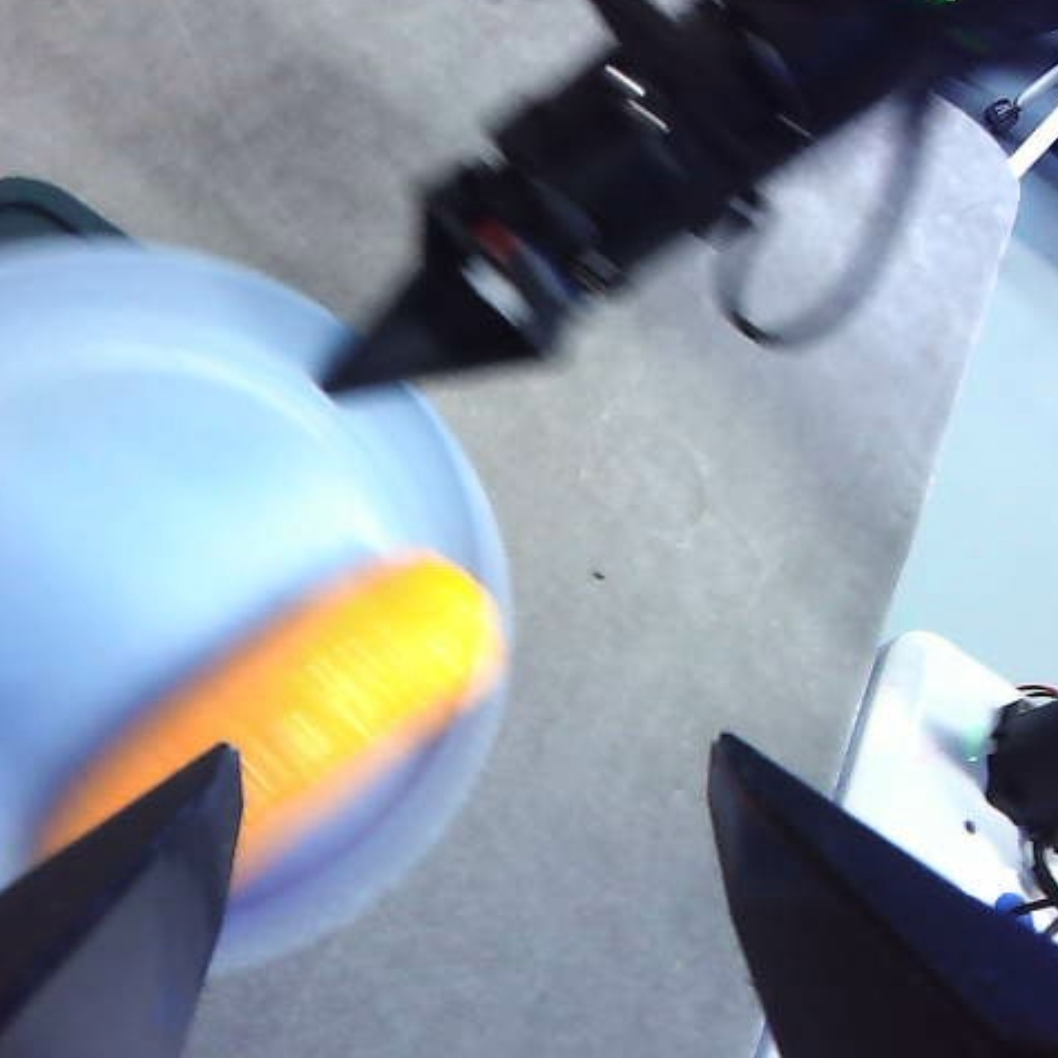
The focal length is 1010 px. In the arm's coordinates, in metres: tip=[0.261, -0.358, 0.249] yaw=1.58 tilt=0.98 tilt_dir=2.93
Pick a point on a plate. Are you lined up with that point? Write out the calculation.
Plate: pixel (63, 465)
Spot straight below the gripper: (251, 1028)
Offset right in the image ≈ -0.082 m
Offset up in the image ≈ 0.143 m
Image right, in the arm's axes = (cos(yaw), sin(yaw)) = (cos(1.58), sin(1.58)) = (-0.009, 1.000)
Image up, in the arm's axes = (-sin(yaw), cos(yaw)) = (-1.000, -0.009)
Move = offset right · image right + offset up · image up = -0.082 · (-0.009, 1.000) + 0.143 · (-1.000, -0.009) = (-0.142, -0.083) m
Target = tip + move = (0.261, -0.358) + (-0.142, -0.083) = (0.119, -0.441) m
Length of the move = √((-0.142)² + (-0.083)²) = 0.164 m
Lined up (within 0.02 m)? 0.164 ≥ 0.02, so no
